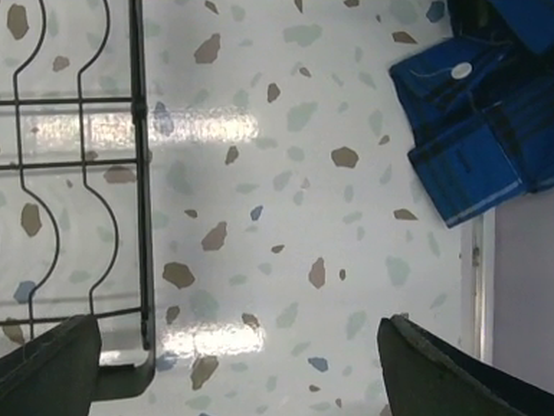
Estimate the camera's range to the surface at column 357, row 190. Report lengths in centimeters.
39.1 centimeters.
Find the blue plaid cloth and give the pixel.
column 518, row 42
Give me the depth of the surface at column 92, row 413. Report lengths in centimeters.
35.3 centimeters.
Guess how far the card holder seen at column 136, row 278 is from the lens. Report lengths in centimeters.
I'd need a view that shows the card holder, and this one doesn't.
